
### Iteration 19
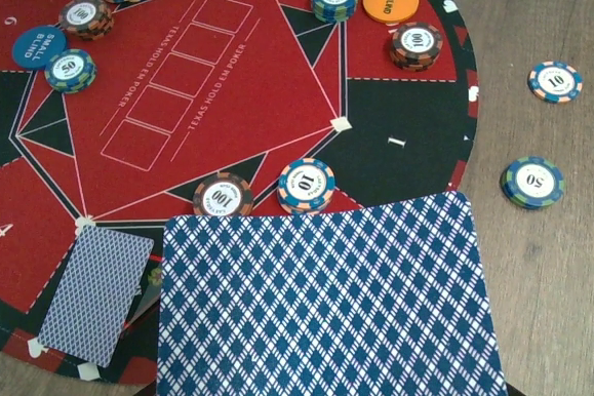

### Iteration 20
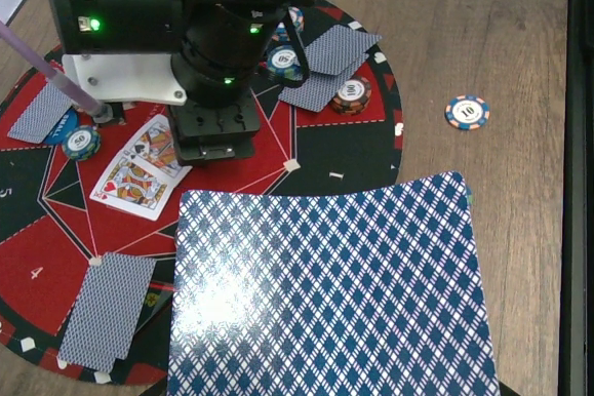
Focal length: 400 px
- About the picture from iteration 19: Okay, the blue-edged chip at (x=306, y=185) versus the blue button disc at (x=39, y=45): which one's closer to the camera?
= blue-edged chip
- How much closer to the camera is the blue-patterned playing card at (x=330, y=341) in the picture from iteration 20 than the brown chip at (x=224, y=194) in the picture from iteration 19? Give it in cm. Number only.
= 19.7
